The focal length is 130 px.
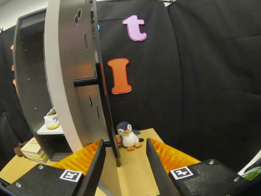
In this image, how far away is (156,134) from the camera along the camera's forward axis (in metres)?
0.930

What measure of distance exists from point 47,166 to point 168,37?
1178 millimetres

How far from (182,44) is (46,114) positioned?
116.0cm

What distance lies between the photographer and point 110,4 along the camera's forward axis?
31.53 inches

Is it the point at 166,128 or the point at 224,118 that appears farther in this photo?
the point at 166,128

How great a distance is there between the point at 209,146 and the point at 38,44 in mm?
1515

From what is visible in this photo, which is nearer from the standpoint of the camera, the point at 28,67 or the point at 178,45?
the point at 28,67

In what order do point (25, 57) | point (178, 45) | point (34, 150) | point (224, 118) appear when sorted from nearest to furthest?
point (25, 57)
point (34, 150)
point (224, 118)
point (178, 45)

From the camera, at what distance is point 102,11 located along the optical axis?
81.2 cm

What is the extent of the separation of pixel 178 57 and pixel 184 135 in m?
0.864

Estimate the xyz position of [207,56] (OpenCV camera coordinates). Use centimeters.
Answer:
(57.4, -32.9, 75.3)

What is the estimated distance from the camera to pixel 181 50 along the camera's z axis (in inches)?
38.11

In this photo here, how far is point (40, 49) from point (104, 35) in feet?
1.722

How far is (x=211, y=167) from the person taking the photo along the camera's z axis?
61mm

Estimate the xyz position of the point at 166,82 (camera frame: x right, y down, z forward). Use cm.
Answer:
(31.1, -14.3, 104.3)

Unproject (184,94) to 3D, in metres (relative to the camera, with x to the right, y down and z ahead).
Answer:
(0.490, -0.033, 1.075)

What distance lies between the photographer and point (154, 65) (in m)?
0.997

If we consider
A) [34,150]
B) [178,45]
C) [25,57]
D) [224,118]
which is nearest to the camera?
[25,57]

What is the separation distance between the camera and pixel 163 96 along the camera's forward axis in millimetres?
1070

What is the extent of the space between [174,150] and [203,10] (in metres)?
1.038

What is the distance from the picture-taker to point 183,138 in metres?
1.175

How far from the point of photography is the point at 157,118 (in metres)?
1.118

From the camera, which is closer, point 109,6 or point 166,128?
point 109,6
